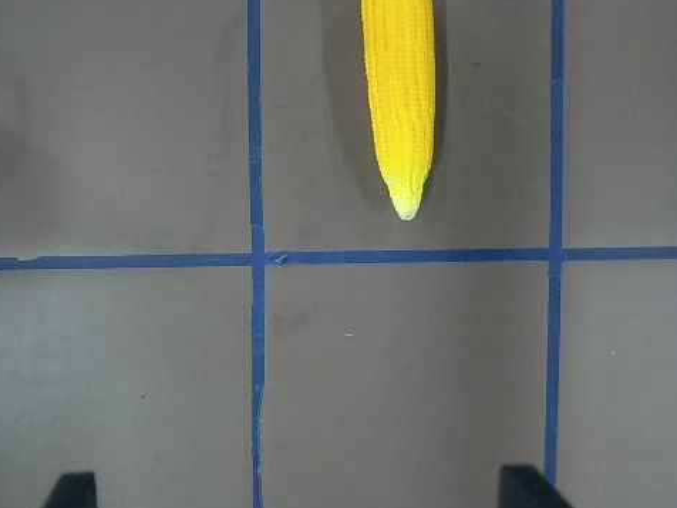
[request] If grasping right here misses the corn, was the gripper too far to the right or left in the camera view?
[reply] Left
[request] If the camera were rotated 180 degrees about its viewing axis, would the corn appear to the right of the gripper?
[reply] No
